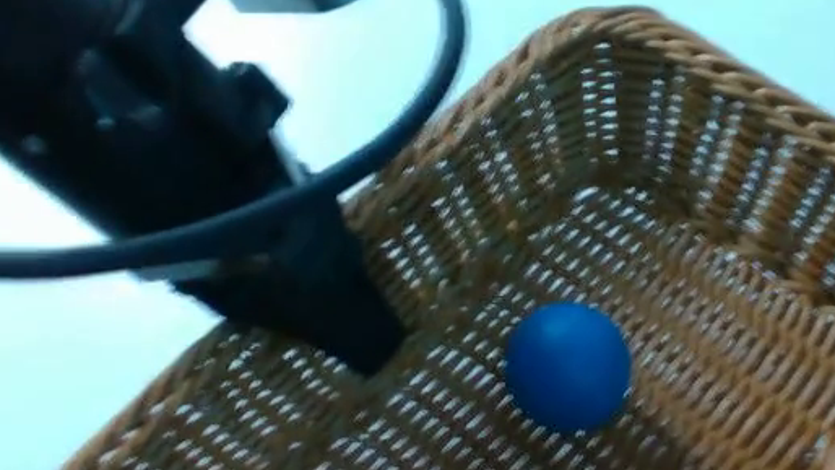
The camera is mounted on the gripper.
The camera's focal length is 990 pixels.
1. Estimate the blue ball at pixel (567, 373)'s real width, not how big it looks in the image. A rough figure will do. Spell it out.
two inches
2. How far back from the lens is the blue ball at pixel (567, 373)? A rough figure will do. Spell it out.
fourteen inches
